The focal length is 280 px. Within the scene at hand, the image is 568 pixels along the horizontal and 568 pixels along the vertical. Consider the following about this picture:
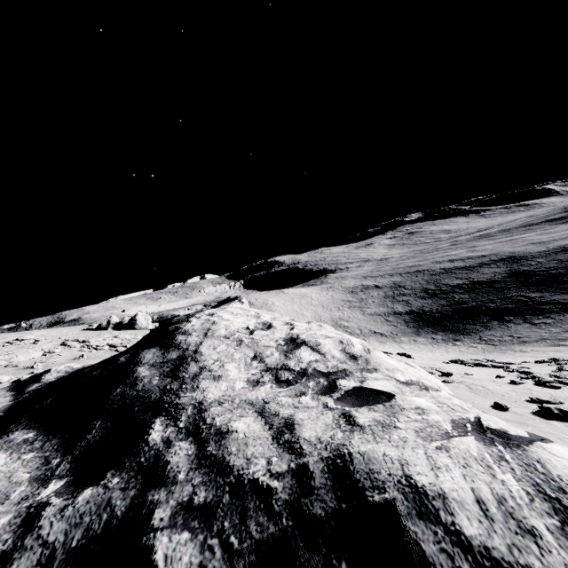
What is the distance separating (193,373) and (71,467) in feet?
7.24

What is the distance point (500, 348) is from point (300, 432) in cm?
5465

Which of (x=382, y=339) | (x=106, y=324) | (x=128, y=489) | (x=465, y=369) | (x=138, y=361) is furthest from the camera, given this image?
(x=382, y=339)

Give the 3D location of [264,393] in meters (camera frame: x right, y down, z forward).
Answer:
(-0.37, 2.03, 5.26)

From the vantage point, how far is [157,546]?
2.95 m

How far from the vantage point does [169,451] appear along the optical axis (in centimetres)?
408

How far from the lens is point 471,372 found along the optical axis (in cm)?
1881

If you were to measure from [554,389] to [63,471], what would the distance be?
19.5 m

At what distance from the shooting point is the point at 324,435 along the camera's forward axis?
397 cm

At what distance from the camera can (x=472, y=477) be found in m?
3.10

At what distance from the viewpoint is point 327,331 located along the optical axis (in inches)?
320

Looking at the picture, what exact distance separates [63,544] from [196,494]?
1.52 metres

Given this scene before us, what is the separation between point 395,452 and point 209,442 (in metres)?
2.55

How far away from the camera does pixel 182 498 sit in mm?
3379

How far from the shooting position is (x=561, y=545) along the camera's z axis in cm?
263

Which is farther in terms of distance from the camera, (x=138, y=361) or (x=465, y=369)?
(x=465, y=369)

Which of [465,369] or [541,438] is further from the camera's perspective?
[465,369]

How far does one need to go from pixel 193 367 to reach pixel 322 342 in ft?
10.2

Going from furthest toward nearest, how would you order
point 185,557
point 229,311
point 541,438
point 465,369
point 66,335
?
point 66,335 → point 465,369 → point 229,311 → point 541,438 → point 185,557

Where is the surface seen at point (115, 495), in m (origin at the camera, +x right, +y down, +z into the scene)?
(-2.14, 2.69, 3.61)

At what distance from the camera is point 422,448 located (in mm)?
3480

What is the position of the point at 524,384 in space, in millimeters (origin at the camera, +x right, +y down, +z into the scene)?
(12686, 5323, 15008)

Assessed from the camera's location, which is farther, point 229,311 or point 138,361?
point 229,311
